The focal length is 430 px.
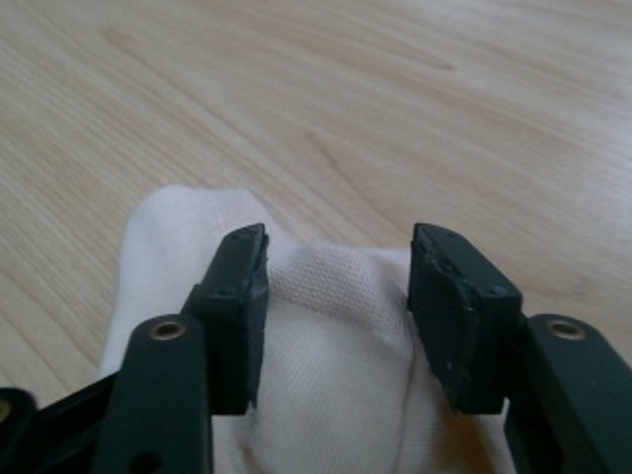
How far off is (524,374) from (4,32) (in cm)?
25.2

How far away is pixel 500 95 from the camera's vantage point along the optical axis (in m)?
0.155

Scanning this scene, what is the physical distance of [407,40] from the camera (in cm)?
17.4

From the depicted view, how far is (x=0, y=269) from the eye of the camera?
133 mm

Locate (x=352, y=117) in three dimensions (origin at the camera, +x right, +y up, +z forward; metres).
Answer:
(0.013, 0.043, 0.155)

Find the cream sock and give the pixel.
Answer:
(322, 395)

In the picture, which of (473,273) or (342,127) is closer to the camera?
(473,273)

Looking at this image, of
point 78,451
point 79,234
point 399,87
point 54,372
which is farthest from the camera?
point 399,87

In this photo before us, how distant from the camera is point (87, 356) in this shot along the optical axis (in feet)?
0.382

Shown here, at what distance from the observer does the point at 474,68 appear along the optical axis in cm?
16.3

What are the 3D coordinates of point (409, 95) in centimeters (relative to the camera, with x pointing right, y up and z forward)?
(3.4, 5.2, 15.8)

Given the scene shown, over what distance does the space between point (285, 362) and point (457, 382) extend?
3.3 cm

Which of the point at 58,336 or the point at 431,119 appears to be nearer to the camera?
the point at 58,336

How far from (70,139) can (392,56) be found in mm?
128

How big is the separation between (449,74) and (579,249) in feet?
0.262

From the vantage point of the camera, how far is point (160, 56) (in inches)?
7.11

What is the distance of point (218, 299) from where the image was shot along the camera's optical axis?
6.8 cm

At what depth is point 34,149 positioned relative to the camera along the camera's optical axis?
158 mm
